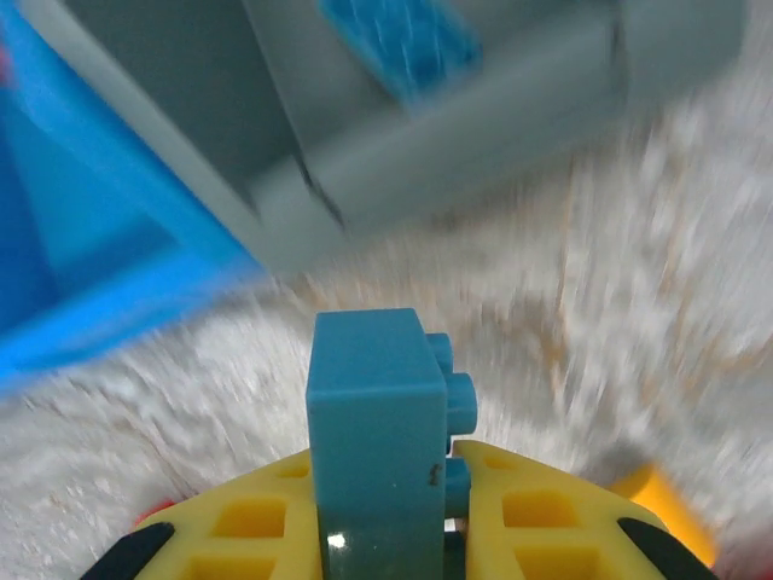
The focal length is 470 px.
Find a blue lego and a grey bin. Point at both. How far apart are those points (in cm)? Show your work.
Blue lego: pixel (388, 483), depth ≈ 6.6 cm
Grey bin: pixel (245, 91), depth ≈ 16.7 cm
Gap in the image plane ≈ 11.1 cm
Depth gap = 16.7 − 6.6 = 10.1 cm
Total distance = √(gap in the image plane² + depth gap²) = √(11.1² + 10.1²) = 15.0 cm
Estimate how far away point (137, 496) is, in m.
0.234
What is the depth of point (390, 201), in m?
0.147
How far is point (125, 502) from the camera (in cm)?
23.6
